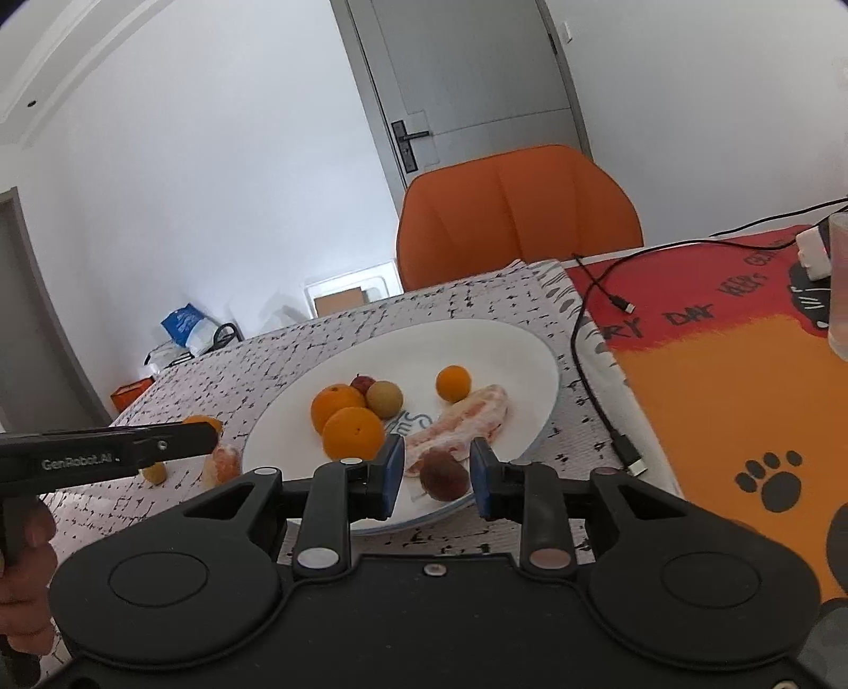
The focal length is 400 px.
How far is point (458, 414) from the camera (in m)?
0.227
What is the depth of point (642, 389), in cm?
23.8
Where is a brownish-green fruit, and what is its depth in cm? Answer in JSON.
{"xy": [384, 398], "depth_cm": 26.7}
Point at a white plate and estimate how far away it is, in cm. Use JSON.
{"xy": [504, 355], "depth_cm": 26.7}
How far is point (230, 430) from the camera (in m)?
0.330
